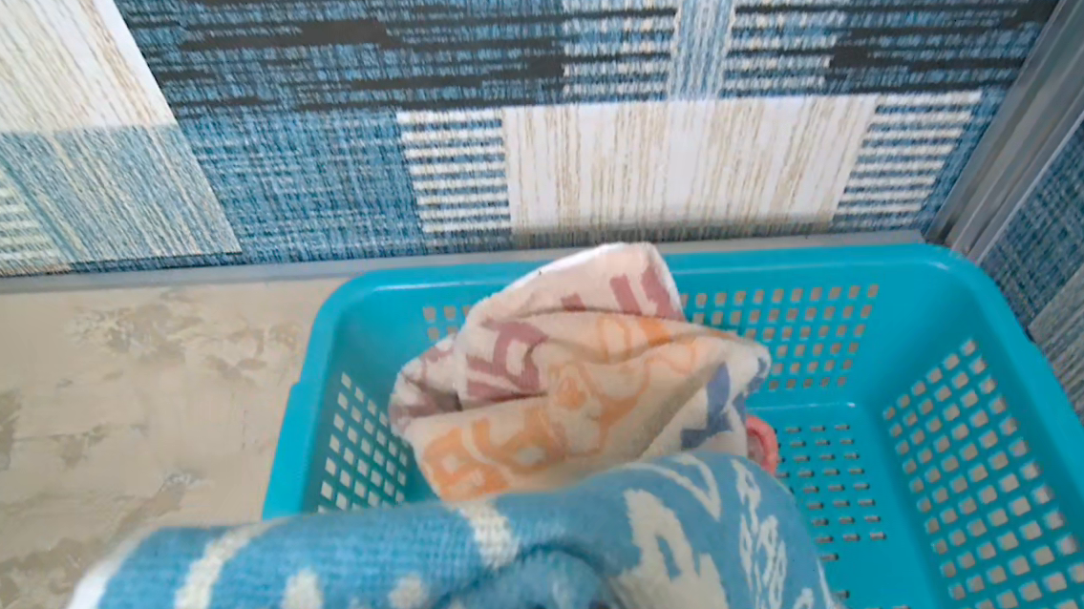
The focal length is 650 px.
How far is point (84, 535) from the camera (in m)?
0.366
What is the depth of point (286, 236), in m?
0.495
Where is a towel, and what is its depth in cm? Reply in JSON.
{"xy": [574, 380], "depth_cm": 29.2}
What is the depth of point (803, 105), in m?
0.438
